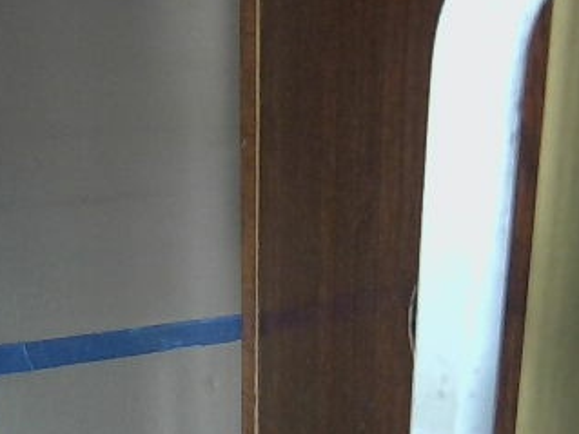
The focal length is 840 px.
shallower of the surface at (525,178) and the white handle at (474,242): The white handle at (474,242)
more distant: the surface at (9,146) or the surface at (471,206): The surface at (9,146)
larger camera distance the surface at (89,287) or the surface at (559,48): The surface at (89,287)
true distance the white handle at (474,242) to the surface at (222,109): 161 mm
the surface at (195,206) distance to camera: 282 mm
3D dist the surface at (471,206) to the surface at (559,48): 37 mm
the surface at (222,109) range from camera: 280 mm
